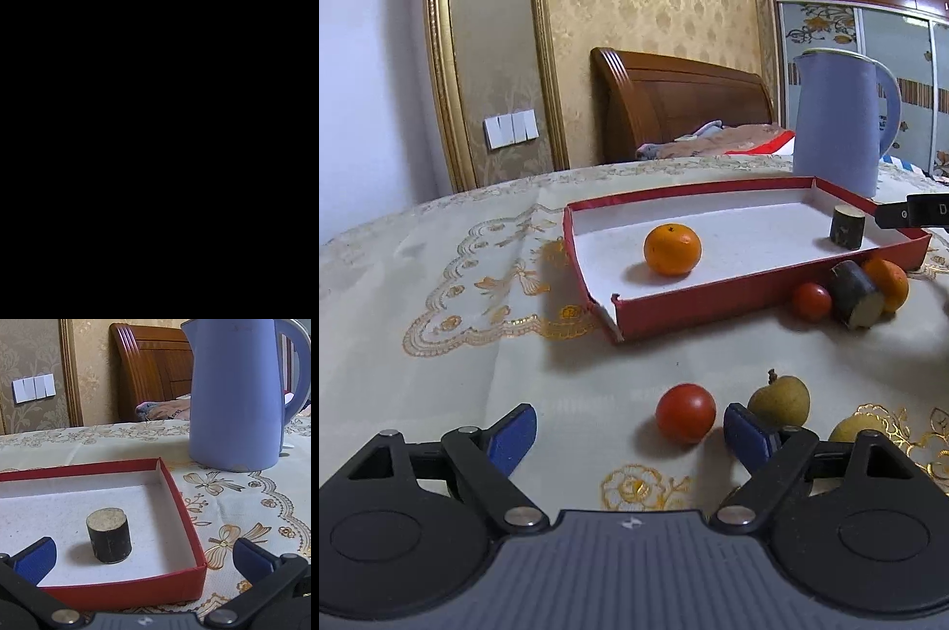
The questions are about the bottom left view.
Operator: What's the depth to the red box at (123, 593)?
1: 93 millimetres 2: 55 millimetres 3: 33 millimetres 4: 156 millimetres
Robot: 4
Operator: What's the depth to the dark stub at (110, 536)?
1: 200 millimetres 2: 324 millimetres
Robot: 1
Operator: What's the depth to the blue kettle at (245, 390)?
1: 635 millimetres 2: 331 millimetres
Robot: 2
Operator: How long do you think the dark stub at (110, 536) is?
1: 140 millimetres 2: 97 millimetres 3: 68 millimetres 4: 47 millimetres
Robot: 4
